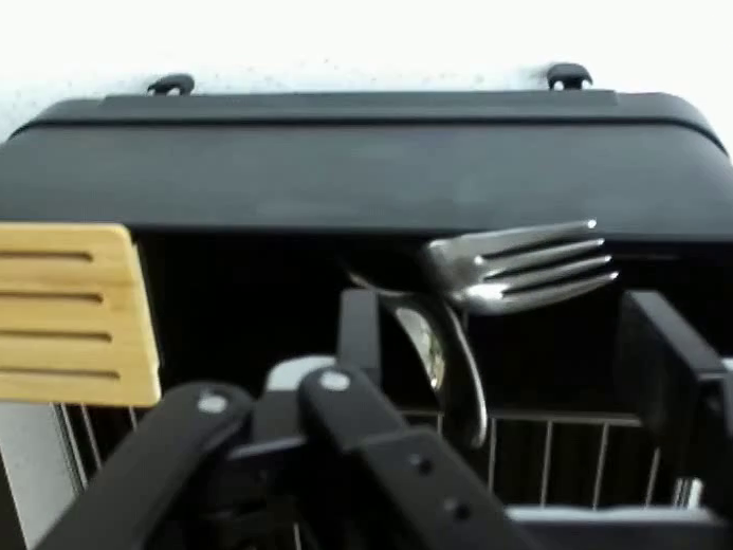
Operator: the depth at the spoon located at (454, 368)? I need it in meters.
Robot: About 0.231 meters from the camera.
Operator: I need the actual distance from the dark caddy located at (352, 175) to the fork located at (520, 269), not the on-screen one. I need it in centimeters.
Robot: Around 7.0 centimeters.
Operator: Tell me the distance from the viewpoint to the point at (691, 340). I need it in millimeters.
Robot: Close to 145 millimeters.
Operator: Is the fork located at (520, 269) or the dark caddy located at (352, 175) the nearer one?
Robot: The fork is closer to the camera.
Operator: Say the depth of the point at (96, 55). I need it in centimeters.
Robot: Estimated at 39.3 centimeters.
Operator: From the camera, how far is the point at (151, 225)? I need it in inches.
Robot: About 8.8 inches from the camera.
